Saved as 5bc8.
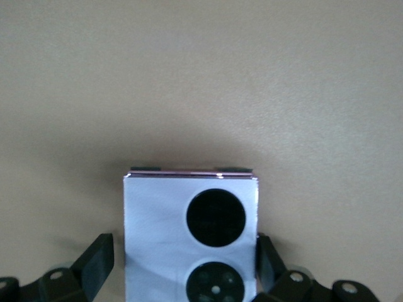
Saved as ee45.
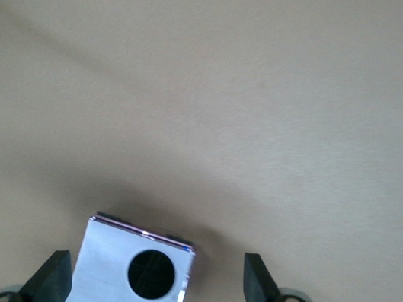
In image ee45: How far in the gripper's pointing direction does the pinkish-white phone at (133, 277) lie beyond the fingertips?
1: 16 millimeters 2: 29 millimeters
1
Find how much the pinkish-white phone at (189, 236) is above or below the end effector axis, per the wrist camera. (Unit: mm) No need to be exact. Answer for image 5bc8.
18 millimeters up
